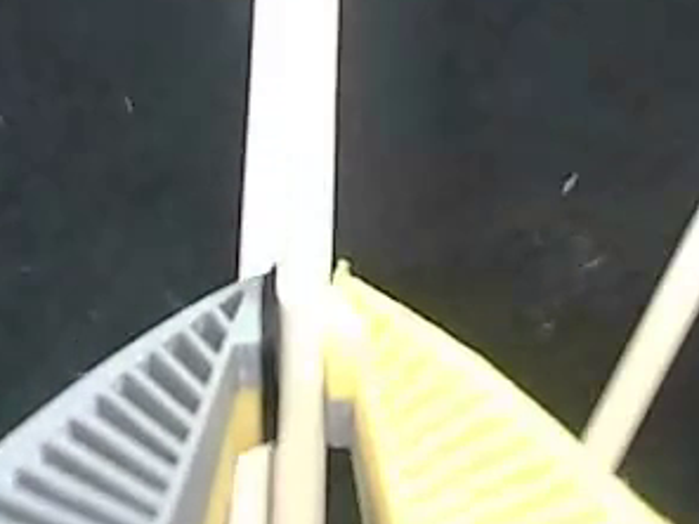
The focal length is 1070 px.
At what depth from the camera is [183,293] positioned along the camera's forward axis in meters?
0.149

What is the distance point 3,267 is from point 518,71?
7.6cm

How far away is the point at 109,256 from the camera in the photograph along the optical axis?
0.148 metres

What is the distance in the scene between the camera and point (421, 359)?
0.384ft

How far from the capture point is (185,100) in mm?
146

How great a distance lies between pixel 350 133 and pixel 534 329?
3.8 centimetres

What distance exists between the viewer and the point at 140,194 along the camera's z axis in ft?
0.483

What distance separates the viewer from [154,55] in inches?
5.70

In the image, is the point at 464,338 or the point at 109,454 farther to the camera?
the point at 464,338

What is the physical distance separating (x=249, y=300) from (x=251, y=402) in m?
0.012

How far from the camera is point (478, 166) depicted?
0.150 metres

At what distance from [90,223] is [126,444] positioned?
52 millimetres

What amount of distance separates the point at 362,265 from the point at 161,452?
0.054 metres

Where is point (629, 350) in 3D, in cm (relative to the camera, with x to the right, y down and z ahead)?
(3.9, 1.2, 15.4)

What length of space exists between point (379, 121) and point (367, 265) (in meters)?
0.020

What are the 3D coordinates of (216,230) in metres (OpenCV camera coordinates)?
(-0.018, -0.004, 0.149)

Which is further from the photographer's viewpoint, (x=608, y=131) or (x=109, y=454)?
(x=608, y=131)

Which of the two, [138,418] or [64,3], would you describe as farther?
[64,3]

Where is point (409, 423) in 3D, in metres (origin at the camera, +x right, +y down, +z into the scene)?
(0.006, 0.016, 0.109)

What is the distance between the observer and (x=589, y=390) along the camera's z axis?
15.4 centimetres

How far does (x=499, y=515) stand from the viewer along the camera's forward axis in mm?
96
